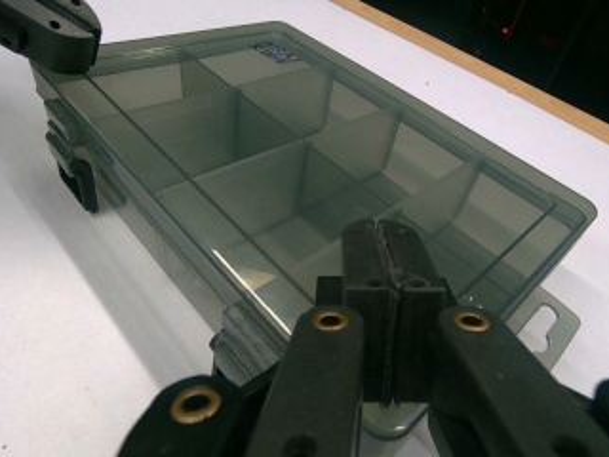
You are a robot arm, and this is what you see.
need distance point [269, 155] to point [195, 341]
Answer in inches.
Roughly 2.8 in in a straight line.
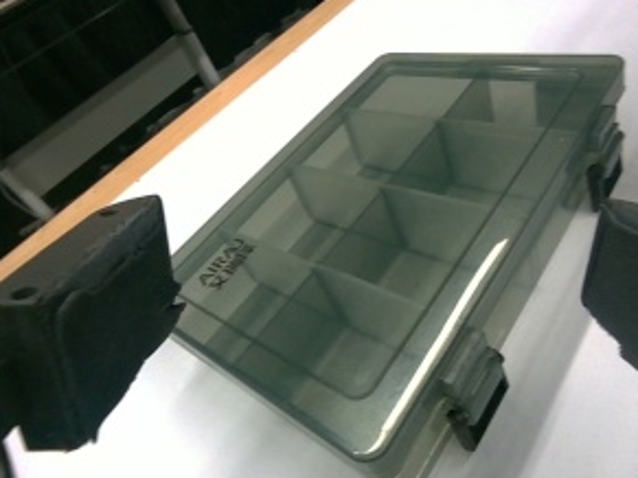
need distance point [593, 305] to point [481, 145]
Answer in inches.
Roughly 5.4 in in a straight line.
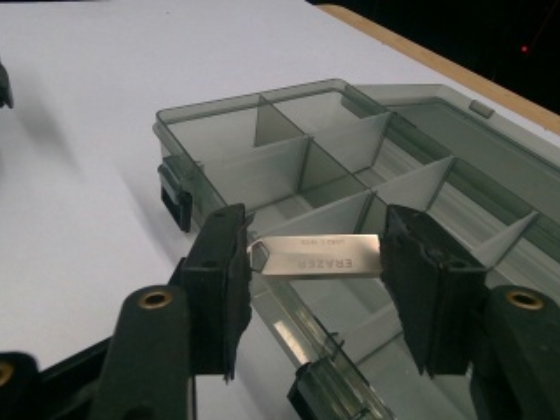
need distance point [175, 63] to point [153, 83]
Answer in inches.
Roughly 1.7 in in a straight line.
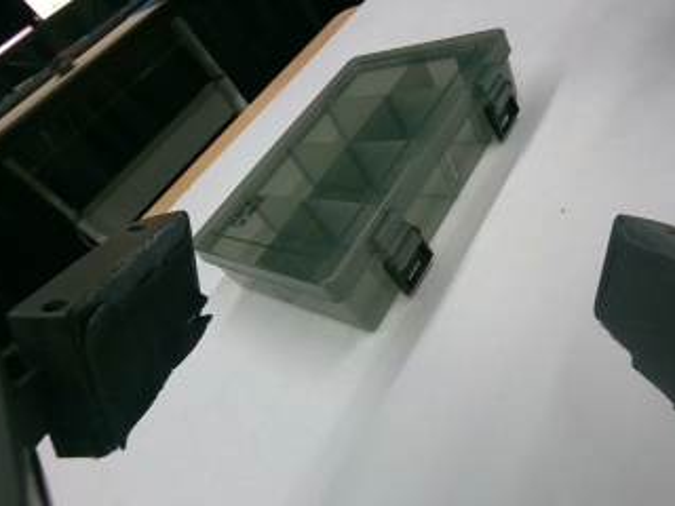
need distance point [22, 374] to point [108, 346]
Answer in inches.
Roughly 0.4 in in a straight line.
